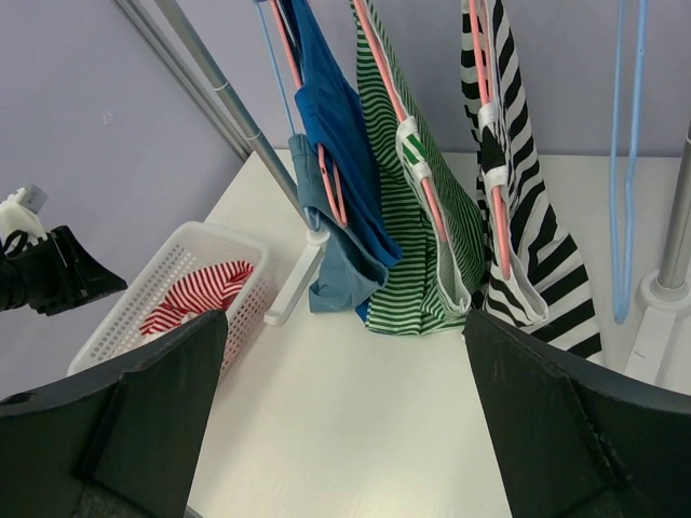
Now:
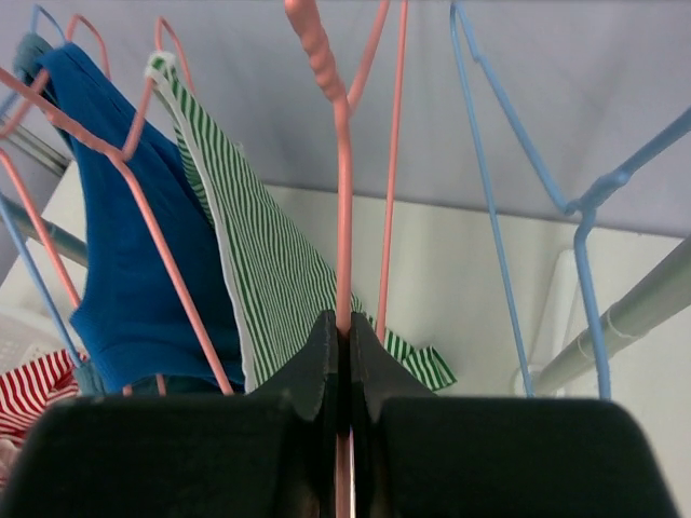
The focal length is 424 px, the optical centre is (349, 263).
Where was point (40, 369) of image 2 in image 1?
[221, 269]
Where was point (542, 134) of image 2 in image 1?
[662, 48]
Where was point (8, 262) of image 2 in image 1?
[201, 218]
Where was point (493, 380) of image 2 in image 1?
[616, 292]
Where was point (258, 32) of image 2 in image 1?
out of view
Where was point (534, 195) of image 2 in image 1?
[660, 129]
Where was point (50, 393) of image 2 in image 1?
[227, 283]
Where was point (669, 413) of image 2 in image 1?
out of view
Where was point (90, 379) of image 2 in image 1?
[297, 144]
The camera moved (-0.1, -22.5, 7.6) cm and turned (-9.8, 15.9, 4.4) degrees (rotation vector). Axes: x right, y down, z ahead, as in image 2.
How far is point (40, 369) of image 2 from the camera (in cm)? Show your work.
Same point in image 1: (221, 269)
Lens distortion: small
Without the rotation = (221, 269) rotated by (9.8, -15.9, -4.4) degrees = (72, 208)
Disparity in y = 208 - 369 = -161 px
Pixels from centre = 208 - 263 = -55 px
Depth = (focal length * move down - pixels from centre * move ahead) / disparity = (424 * (-22.5) - (-55) * 7.6) / (-161) = (-9540 - (-418)) / (-161) = -9122 / (-161) = 56.7 cm
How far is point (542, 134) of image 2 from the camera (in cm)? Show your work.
Same point in image 1: (662, 48)
Lens distortion: small
Without the rotation = (662, 48) rotated by (9.8, -15.9, -4.4) degrees = (511, -30)
Disparity in y = -30 - 134 = -164 px
Pixels from centre = -30 - 263 = -293 px
Depth = (focal length * move down - pixels from centre * move ahead) / disparity = (424 * (-22.5) - (-293) * 7.6) / (-164) = (-9540 - (-2226.8)) / (-164) = -7313.2 / (-164) = 44.6 cm
